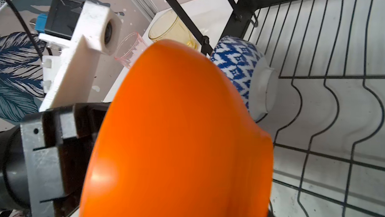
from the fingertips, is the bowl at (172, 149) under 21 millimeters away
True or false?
False

